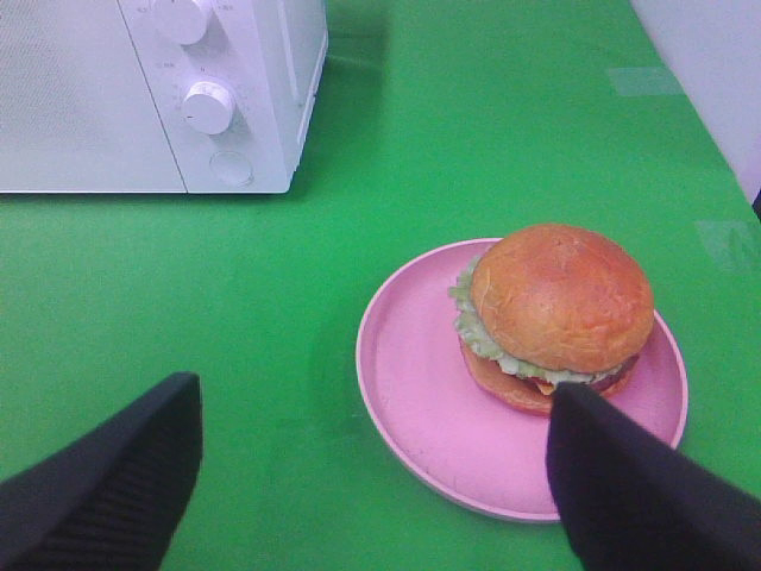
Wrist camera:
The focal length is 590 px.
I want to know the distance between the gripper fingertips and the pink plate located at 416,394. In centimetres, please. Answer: 27.9
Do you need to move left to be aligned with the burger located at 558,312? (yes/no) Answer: no
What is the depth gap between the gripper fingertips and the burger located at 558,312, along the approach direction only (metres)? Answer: 0.187
